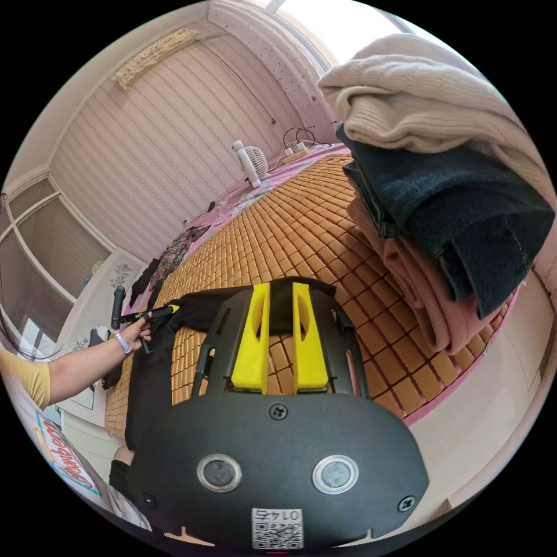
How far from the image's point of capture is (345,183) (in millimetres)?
372

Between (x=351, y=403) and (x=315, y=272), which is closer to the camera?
(x=351, y=403)

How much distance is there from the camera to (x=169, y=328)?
425 mm

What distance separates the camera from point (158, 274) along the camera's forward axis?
0.83 meters

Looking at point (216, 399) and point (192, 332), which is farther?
point (192, 332)

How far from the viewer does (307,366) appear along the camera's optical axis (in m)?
0.06

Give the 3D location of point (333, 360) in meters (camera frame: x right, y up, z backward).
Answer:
(0.026, -0.033, -0.066)

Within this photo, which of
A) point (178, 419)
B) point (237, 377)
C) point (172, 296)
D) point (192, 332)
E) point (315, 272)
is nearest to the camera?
point (178, 419)

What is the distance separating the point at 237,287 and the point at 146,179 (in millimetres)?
1662

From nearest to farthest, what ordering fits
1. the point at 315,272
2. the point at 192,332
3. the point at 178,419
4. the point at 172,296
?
the point at 178,419
the point at 315,272
the point at 192,332
the point at 172,296

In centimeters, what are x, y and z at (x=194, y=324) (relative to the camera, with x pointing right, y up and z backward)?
(-19.9, -9.5, -36.4)

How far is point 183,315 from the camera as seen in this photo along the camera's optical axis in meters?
0.41

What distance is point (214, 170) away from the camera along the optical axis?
126.2 cm

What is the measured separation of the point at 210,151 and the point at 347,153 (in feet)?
4.14

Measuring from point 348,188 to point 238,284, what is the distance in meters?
0.36

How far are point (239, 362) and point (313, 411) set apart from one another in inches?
1.46

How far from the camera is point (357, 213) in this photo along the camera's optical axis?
0.19 metres

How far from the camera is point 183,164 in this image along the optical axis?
1.11m

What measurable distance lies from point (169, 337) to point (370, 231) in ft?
1.76

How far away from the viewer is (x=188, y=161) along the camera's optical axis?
1109mm

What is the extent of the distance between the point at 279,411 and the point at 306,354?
2.9 cm

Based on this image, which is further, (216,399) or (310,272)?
(310,272)

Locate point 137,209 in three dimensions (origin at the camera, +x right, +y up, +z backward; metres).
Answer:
(-1.417, 0.777, -1.205)
